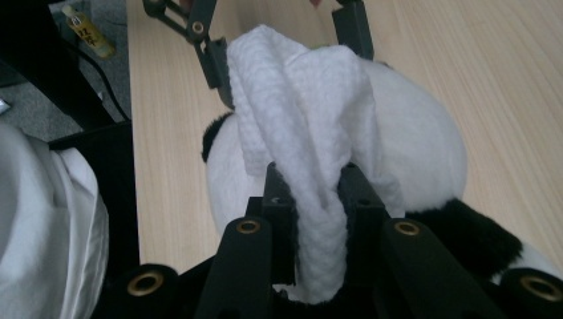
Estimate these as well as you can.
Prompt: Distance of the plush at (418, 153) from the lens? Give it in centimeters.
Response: 13.3 centimetres

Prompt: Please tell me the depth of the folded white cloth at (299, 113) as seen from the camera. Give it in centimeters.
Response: 8.9 centimetres

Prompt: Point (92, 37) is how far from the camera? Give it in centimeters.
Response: 100.7 centimetres

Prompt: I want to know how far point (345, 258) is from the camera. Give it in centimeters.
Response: 8.0 centimetres

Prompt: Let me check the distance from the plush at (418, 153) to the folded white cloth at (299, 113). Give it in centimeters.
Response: 7.4 centimetres

